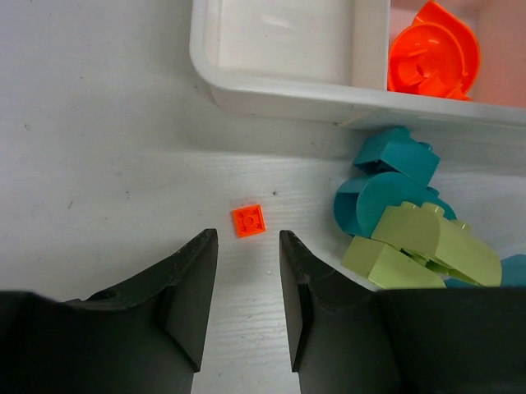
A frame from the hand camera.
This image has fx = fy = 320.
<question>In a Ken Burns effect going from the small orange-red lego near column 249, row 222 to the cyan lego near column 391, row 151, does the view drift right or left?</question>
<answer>right</answer>
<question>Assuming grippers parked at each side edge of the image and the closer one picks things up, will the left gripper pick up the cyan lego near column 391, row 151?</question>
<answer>no</answer>
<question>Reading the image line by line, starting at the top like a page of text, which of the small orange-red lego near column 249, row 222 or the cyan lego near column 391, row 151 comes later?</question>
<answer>the small orange-red lego</answer>
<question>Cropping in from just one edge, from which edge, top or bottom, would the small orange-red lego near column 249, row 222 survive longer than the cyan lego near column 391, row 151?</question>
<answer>top</answer>
